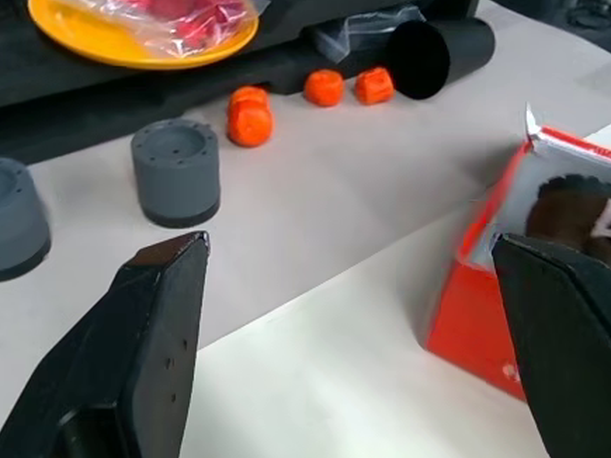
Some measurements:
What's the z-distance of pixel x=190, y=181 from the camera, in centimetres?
About 39.8 centimetres
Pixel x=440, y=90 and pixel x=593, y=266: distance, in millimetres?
About 567 millimetres
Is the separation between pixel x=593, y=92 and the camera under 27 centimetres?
No
